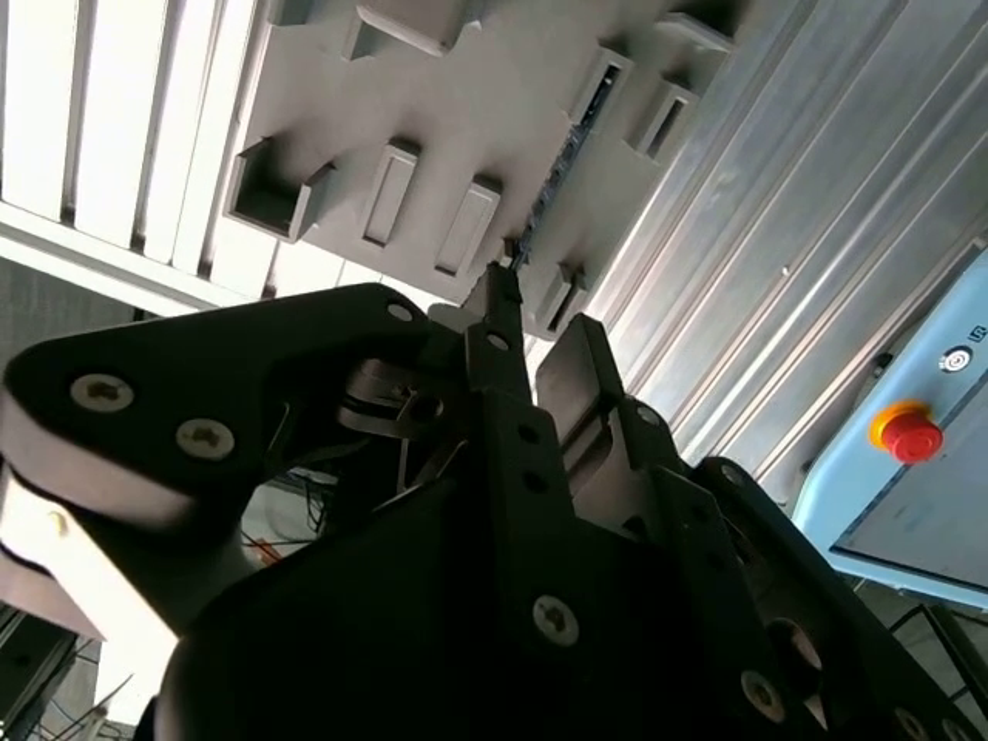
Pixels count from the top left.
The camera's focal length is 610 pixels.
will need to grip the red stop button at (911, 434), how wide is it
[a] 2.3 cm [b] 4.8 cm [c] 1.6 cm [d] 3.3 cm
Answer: d
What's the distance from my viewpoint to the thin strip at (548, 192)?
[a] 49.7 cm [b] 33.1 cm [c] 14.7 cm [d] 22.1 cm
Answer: b
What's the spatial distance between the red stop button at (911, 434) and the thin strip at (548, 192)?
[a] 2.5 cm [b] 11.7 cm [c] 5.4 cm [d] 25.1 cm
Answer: d
